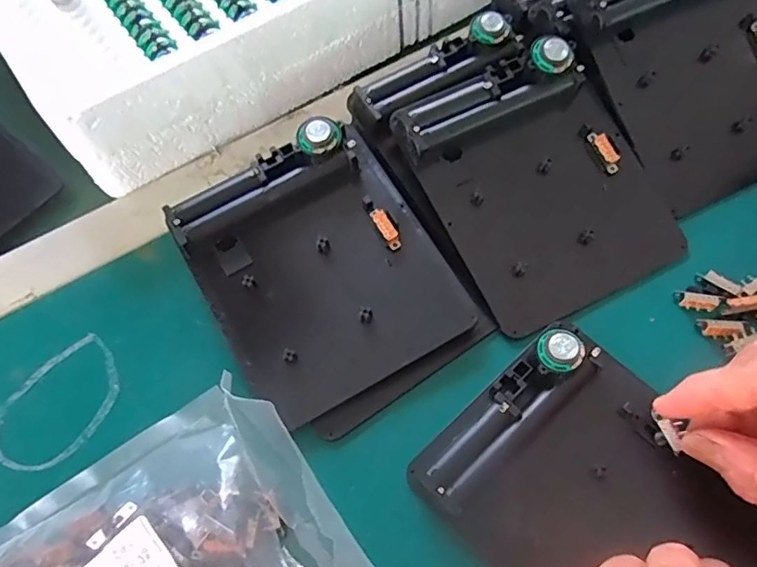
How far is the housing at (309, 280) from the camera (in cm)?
25.9
